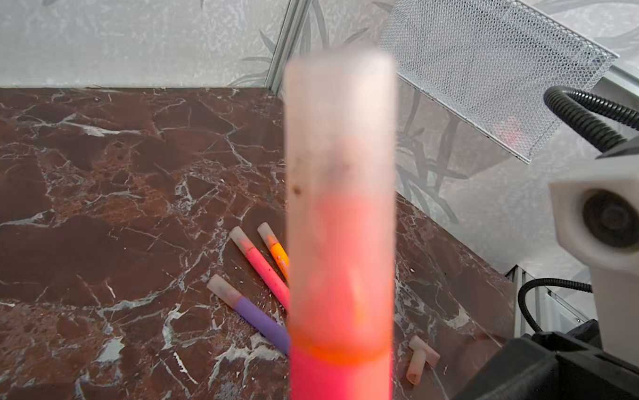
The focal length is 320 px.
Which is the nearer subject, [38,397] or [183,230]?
[38,397]

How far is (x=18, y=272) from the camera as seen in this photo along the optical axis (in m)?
0.28

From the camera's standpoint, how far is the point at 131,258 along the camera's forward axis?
0.32 meters

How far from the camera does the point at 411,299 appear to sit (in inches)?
17.49

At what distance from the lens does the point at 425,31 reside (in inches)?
24.72

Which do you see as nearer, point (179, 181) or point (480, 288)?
point (179, 181)

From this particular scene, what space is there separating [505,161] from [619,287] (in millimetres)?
603

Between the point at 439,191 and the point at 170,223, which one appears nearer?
the point at 170,223

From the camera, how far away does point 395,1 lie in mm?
612

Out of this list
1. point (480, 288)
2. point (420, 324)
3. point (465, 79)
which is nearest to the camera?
point (420, 324)

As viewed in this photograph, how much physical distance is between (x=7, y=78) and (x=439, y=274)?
2.216ft

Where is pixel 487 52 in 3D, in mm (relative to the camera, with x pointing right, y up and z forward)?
(319, 260, 581)

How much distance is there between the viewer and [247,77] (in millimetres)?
799

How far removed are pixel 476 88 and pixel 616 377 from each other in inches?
23.62

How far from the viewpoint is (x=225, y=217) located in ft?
1.36

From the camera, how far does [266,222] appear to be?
0.42m

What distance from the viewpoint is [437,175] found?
70.9 centimetres

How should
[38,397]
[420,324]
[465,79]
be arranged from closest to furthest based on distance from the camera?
[38,397], [420,324], [465,79]

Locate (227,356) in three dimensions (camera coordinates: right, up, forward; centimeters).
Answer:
(-8.1, -13.1, 28.8)

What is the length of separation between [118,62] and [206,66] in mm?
171

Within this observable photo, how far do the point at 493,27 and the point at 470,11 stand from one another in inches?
2.01

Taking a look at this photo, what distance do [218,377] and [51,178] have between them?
0.27 meters

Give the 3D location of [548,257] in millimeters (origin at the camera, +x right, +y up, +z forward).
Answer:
(479, -112, 629)
